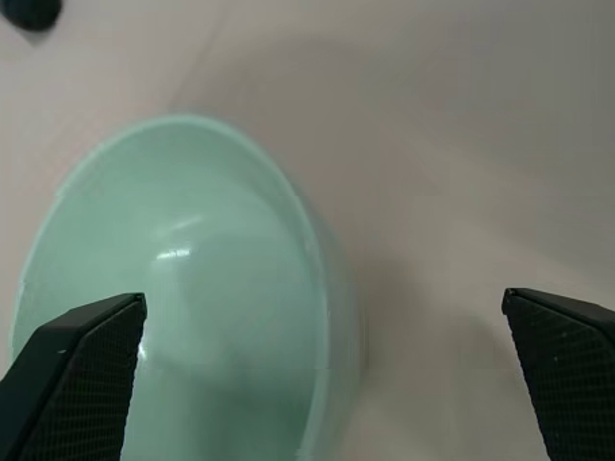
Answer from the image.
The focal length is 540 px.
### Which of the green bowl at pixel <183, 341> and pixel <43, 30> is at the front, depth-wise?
Going with the green bowl at pixel <183, 341>.

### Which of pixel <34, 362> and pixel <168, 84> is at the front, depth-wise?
Going with pixel <34, 362>.

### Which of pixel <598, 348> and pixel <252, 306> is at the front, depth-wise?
Going with pixel <598, 348>.

